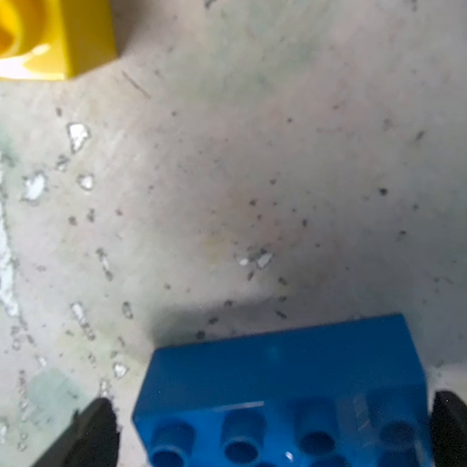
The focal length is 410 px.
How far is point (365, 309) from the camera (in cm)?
9.9
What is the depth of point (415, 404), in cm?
8.5
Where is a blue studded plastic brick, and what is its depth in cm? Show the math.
Pixel: (275, 417)
Edge pixels: (143, 443), (426, 403)
Size in the image = √((426 - 143)² + (443 - 403)²) = 286 px
Actual size ≈ 6.1 cm
Distance from the camera = focal length × actual size / size in the image = 410 × 6.1 / 286 = 8.7 cm
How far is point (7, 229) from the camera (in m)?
0.094
